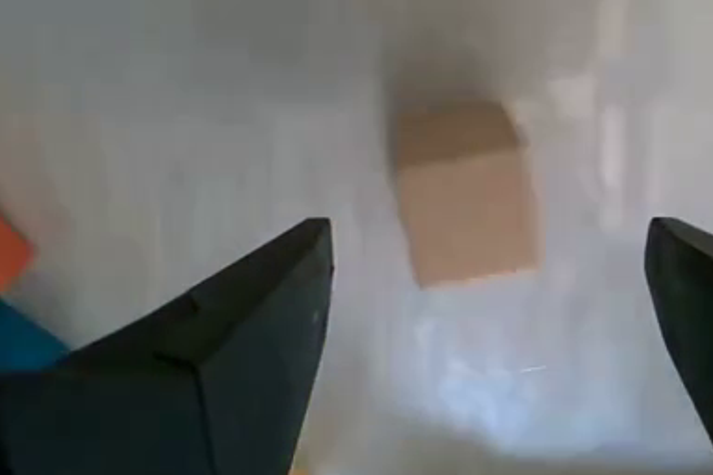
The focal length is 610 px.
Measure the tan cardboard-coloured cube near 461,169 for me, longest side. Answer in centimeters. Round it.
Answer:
4
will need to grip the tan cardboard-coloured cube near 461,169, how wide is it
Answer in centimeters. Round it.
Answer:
3
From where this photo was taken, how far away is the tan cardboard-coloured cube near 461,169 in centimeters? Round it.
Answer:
12
